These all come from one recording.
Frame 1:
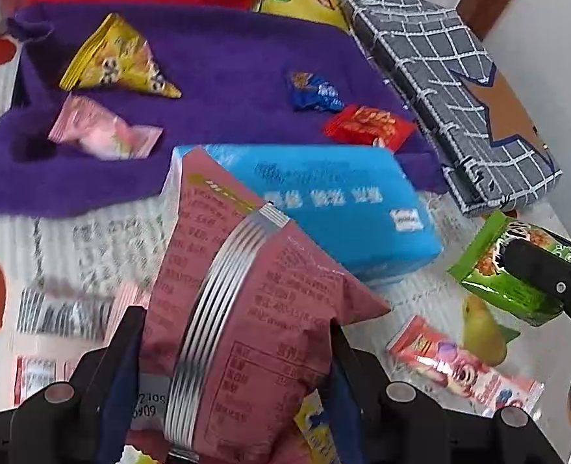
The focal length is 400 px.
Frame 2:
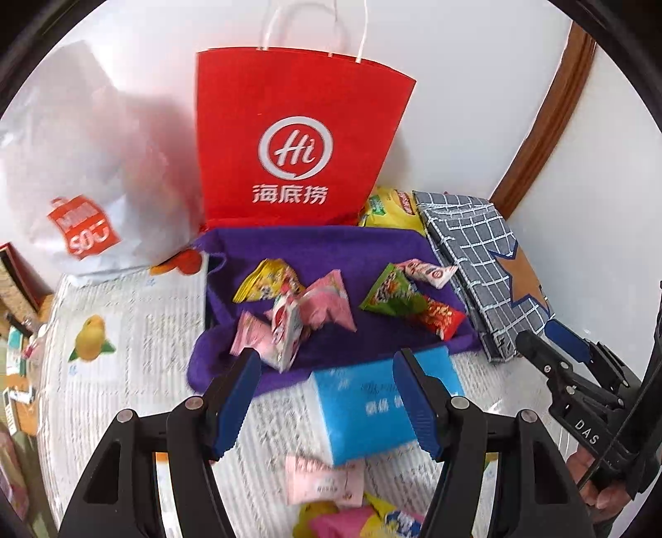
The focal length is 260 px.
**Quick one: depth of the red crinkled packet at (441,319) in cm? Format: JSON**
{"value_cm": 30.5}

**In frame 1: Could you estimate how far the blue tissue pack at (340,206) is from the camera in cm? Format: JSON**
{"value_cm": 22.0}

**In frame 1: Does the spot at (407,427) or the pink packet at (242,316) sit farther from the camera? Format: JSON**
{"value": "pink packet at (242,316)"}

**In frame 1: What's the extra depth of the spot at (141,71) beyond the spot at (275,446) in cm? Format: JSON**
{"value_cm": 17.4}

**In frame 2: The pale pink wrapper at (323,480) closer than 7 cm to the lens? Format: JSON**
{"value": false}

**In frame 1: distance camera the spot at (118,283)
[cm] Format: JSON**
{"value_cm": 20.9}

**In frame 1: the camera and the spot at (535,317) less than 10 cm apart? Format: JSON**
{"value": false}

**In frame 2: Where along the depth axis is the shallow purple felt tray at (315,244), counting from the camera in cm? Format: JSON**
{"value_cm": 36.7}

